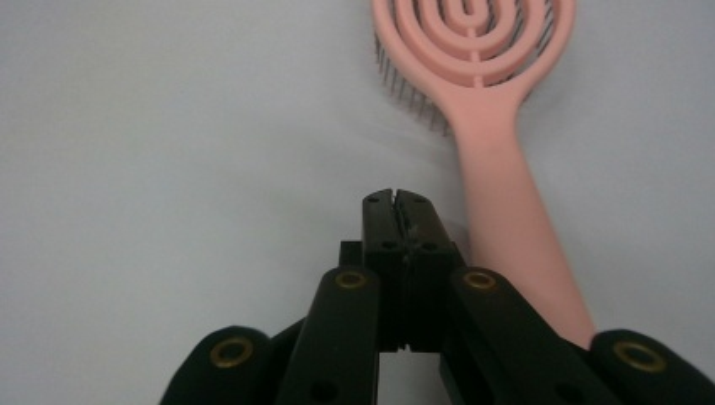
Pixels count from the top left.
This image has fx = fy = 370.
Estimate how far from the lens the pink brush seen at x=496, y=169 is. (in centimetres) Leave out the unit.
11.6
Estimate how far from the lens the surface at x=37, y=296 is. (in centimetres) Leave out the unit.
12.9
Estimate how far from the lens the surface at x=194, y=53 is. (in centimetres) Leave out the unit.
17.5
Estimate how far from the lens the surface at x=552, y=255 is. (in centimetres) Leave out the unit.
10.2
